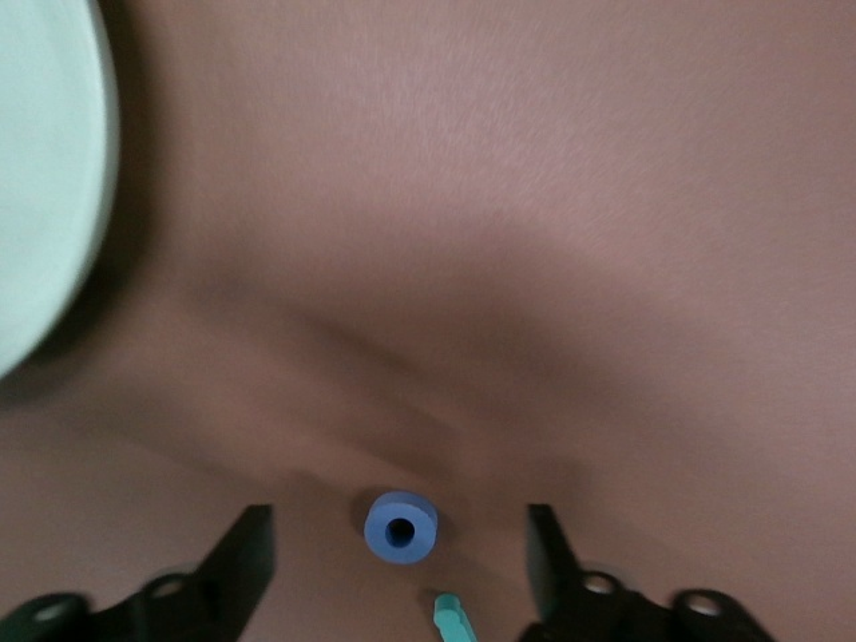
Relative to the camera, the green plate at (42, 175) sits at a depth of 6.2 inches.
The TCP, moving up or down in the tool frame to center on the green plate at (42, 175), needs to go 4.3 inches up.
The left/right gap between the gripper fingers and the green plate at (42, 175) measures 4.3 inches left.
